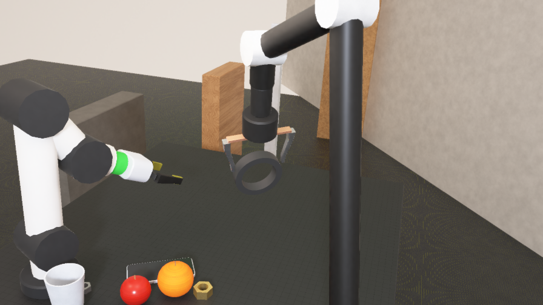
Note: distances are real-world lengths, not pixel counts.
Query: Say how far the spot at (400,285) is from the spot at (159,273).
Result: It comes to 163.8 cm.
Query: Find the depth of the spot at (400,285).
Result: Estimated at 234.6 cm.
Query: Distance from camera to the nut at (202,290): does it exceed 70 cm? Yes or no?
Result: Yes.
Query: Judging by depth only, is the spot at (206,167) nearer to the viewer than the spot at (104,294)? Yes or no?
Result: No.
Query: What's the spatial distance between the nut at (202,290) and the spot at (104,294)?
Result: I'd say 22.2 cm.
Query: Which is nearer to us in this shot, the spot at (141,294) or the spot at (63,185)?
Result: Looks like the spot at (141,294).
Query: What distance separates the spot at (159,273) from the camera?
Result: It's about 104.0 cm away.
